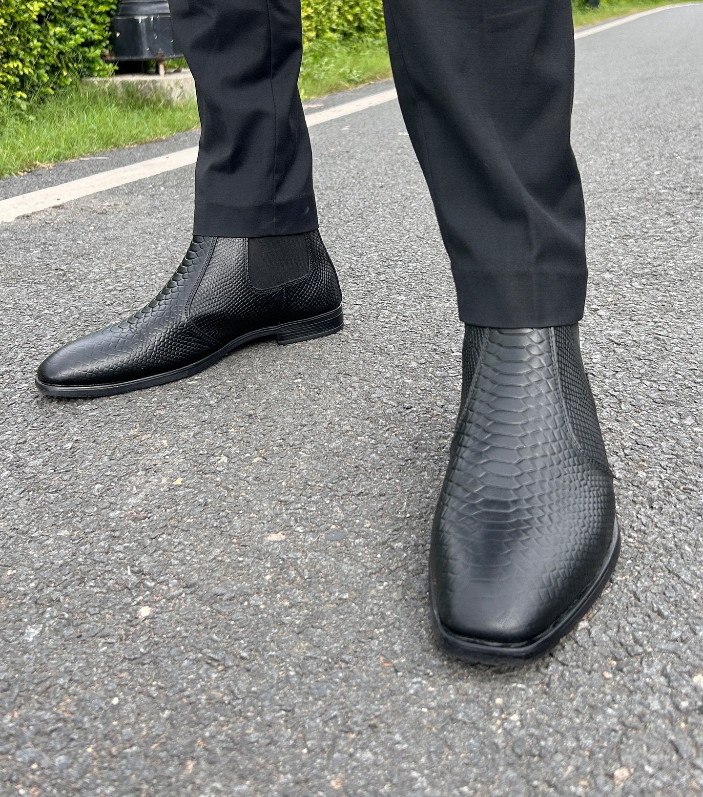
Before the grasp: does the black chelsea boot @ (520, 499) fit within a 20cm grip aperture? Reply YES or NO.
YES
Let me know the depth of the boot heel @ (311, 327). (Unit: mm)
1187
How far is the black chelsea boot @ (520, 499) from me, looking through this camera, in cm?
85.9
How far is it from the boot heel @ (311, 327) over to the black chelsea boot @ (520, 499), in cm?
38.5
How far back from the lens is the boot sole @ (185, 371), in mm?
1120
